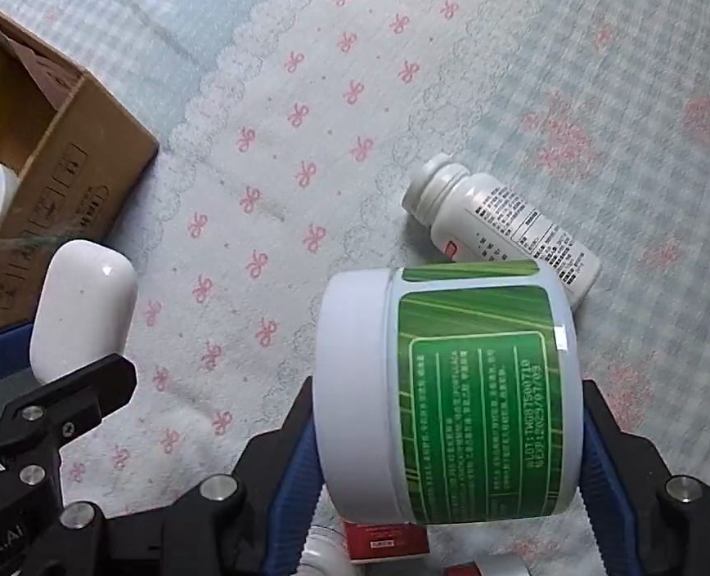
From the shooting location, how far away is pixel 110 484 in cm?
27.9

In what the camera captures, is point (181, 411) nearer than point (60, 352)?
No

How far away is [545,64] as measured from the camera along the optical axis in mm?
294

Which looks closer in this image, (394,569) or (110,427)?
(394,569)

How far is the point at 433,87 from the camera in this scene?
29.9 centimetres

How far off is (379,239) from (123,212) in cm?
17.5

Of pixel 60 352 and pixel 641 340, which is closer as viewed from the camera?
pixel 60 352

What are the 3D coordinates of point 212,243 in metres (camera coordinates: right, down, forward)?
(-0.088, -0.026, 0.299)

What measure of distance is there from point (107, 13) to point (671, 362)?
0.488 m

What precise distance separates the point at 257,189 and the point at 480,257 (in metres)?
0.142

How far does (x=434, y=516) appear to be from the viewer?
105mm

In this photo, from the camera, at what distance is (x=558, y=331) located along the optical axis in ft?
0.309

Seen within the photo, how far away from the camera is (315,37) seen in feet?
1.018

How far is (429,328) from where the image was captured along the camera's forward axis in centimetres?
10.1

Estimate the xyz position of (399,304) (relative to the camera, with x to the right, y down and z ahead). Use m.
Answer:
(0.009, 0.003, 0.107)

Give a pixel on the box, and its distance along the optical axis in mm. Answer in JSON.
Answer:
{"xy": [63, 188], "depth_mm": 244}

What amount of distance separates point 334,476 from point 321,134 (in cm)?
24.0

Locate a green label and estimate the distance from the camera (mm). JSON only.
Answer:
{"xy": [472, 392], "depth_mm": 94}

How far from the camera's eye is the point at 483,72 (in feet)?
0.974

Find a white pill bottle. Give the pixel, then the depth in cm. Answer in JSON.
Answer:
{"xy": [505, 229], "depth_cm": 23.8}
